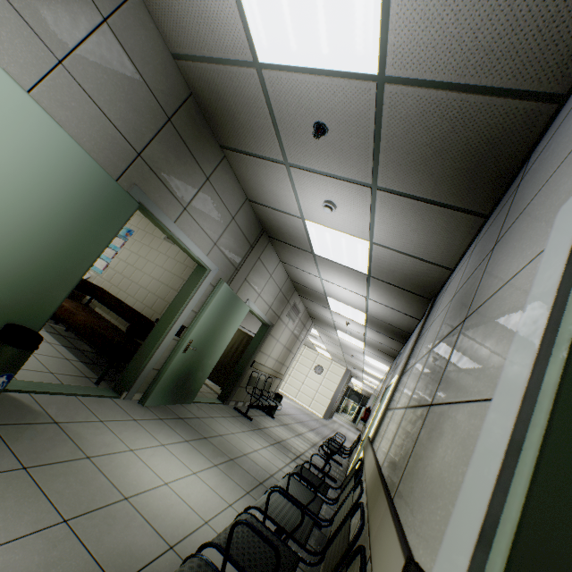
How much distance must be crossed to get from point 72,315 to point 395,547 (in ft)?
15.9

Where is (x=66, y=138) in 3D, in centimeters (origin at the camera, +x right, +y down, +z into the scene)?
(-159, -107, 207)

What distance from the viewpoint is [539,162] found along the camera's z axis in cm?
148

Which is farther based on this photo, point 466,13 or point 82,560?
point 82,560

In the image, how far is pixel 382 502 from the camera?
3.97 feet

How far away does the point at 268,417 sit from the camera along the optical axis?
8.07 meters

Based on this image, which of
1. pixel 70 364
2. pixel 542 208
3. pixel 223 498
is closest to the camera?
pixel 542 208

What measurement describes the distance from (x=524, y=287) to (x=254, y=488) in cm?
376

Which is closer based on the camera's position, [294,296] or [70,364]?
[70,364]

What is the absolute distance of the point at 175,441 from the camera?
349 centimetres

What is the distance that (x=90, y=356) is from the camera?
15.3ft

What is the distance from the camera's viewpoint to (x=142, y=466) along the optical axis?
2.64 m

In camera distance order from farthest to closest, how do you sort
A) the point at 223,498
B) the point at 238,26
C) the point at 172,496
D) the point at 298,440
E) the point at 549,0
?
1. the point at 298,440
2. the point at 223,498
3. the point at 172,496
4. the point at 238,26
5. the point at 549,0

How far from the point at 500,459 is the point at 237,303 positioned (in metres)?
4.69

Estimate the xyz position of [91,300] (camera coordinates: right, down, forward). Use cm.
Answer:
(-365, 28, 536)

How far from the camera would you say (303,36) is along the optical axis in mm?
1873

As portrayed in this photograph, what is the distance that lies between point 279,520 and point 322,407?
648 inches

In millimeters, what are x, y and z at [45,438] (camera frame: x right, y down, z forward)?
(-1920, 1214, 2279)

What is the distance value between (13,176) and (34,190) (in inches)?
5.6

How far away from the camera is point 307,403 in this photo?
57.9 feet

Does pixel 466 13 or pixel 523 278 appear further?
pixel 466 13

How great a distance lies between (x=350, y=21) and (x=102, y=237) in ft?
8.31

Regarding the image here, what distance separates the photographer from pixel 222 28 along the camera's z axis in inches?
83.4
